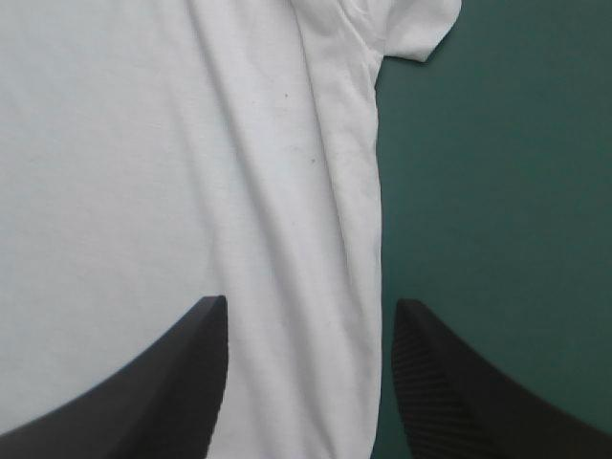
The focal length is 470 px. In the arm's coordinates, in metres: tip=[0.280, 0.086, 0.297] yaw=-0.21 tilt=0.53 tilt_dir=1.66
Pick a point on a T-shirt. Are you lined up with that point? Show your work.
T-shirt: at (144, 143)
Where the gripper would land: (351, 298)
Gap right in the picture ≈ -0.157 m
Gap up in the picture ≈ 0.108 m
Picture right, in the arm's axes = (cos(yaw), sin(yaw)) = (cos(-0.21), sin(-0.21)) = (0.978, -0.208)
Picture up, in the arm's axes = (-sin(yaw), cos(yaw)) = (0.208, 0.978)
Move = gap right · picture right + gap up · picture up = -0.157 · (0.978, -0.208) + 0.108 · (0.208, 0.978) = (-0.131, 0.138) m
Target = tip + move = (0.280, 0.086) + (-0.131, 0.138) = (0.149, 0.224) m
Length of the move = √((-0.131)² + 0.138²) = 0.190 m
Lined up (within 0.02 m)? 0.190 ≥ 0.02, so no
